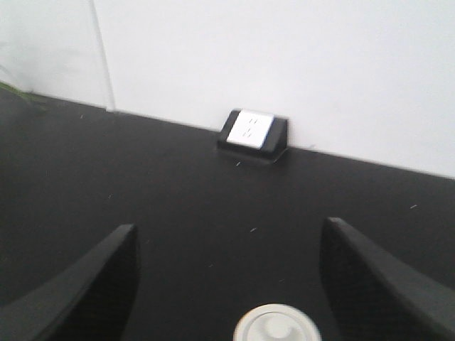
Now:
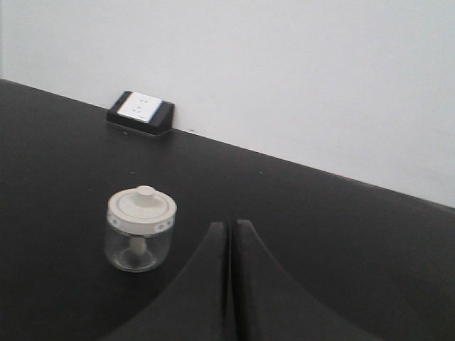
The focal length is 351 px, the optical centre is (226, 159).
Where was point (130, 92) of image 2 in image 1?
[238, 112]
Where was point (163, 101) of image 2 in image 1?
[275, 118]
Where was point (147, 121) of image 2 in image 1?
[259, 146]
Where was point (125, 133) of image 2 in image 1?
[238, 165]
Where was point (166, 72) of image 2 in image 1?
[274, 83]
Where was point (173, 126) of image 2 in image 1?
[289, 144]
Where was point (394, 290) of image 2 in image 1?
out of view
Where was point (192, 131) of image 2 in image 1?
[312, 147]
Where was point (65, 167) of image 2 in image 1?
[182, 229]
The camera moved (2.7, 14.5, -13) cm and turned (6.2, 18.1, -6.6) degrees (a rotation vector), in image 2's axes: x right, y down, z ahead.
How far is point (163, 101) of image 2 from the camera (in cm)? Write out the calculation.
Same point in image 1: (275, 118)
Lens distortion: small
With the camera's turn undone = (275, 118) rotated by (-6.2, -18.1, 6.6) degrees = (166, 156)
Shift in y = 156 - 101 = 55 px
Pixels from centre = 156 - 159 = -3 px
Depth = (focal length × move down - pixels from centre × move ahead) / shift = (351 × 14.5 - (-3) × (-13)) / 55 = (5089.5 - 39) / 55 = 5050.5 / 55 = 91.8 cm
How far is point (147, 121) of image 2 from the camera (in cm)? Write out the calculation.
Same point in image 1: (259, 146)
Lens distortion: small
With the camera's turn undone = (259, 146) rotated by (-6.2, -18.1, 6.6) degrees = (146, 182)
Shift in y = 182 - 121 = 61 px
Pixels from centre = 182 - 159 = 23 px
Depth = (focal length × move down - pixels from centre × move ahead) / shift = (351 × 14.5 - 23 × (-13)) / 61 = (5089.5 - (-299)) / 61 = 5388.5 / 61 = 88.3 cm
